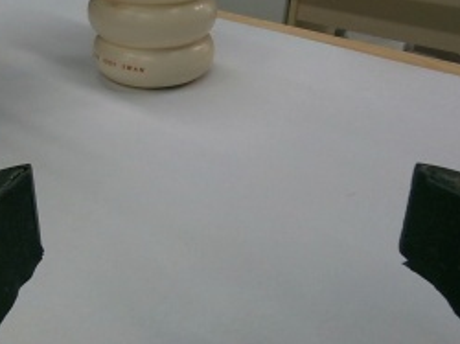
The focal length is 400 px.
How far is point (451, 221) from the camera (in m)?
0.080
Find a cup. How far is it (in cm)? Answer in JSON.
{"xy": [153, 17], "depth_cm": 28.4}
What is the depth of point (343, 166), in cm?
24.0
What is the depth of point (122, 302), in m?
0.163
